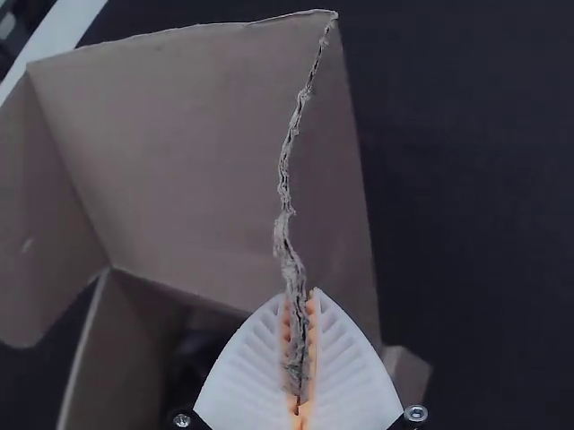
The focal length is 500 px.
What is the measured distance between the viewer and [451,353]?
0.264 metres

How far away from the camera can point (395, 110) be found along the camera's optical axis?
13.80 inches

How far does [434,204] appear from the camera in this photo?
308 mm

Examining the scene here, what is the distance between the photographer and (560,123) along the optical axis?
0.957 feet

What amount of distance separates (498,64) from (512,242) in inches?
5.85

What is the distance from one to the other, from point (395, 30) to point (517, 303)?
0.253 m

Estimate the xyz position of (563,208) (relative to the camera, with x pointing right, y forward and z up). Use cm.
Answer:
(17.1, 26.9, 1.1)

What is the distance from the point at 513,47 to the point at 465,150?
0.111 m

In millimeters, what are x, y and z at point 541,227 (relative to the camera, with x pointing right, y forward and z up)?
(153, 271, -1)

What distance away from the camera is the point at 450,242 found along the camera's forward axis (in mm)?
293

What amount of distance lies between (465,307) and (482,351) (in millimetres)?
29

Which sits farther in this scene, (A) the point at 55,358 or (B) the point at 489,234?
(A) the point at 55,358

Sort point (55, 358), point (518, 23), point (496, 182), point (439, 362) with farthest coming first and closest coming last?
1. point (55, 358)
2. point (518, 23)
3. point (496, 182)
4. point (439, 362)

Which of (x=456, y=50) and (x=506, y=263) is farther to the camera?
(x=456, y=50)

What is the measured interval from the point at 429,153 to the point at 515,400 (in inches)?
6.93

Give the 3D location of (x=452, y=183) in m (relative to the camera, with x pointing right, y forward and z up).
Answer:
(0.104, 0.309, 0.028)

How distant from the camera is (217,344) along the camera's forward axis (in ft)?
0.976

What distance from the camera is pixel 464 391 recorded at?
0.251 m

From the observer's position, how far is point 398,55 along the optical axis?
1.224 feet

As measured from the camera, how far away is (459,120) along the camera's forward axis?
0.325m

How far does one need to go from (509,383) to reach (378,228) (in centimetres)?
13.4

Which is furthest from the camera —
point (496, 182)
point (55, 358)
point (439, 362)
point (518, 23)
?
point (55, 358)

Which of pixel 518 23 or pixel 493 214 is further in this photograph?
pixel 518 23
